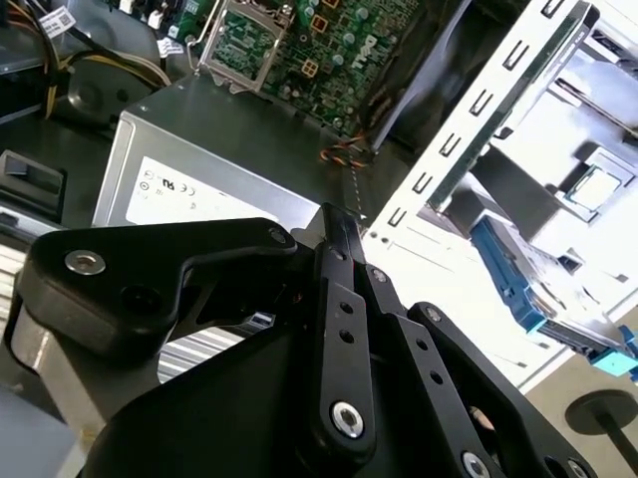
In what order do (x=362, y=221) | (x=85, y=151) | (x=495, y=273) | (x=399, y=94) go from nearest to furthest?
(x=399, y=94) → (x=362, y=221) → (x=495, y=273) → (x=85, y=151)

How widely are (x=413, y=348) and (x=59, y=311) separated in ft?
0.227

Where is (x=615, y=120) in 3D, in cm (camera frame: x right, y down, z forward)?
(25.6, -10.1, 33.6)

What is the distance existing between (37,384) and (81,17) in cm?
33.3

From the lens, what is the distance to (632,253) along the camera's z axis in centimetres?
41.8

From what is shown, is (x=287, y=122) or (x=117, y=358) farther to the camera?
(x=287, y=122)

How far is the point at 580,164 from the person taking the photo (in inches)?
14.22

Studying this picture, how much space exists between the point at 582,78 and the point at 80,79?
1.361 feet

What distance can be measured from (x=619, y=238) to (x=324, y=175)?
34.7 cm

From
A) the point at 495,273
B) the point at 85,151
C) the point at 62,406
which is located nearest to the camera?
the point at 62,406

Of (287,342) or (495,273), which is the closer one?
(287,342)

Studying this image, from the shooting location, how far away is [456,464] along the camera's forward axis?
0.062m

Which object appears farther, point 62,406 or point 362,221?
point 362,221

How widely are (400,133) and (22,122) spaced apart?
0.287 meters

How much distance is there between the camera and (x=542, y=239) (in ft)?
0.800

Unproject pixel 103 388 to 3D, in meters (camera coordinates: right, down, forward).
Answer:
(-0.034, 0.024, 0.061)

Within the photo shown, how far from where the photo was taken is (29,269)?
65mm

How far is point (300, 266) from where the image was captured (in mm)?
113

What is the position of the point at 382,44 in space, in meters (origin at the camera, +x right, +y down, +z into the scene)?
(0.050, -0.151, 0.304)

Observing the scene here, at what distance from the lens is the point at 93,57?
0.309 metres

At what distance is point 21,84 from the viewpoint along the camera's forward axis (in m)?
0.265

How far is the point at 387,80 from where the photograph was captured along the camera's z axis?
0.809ft
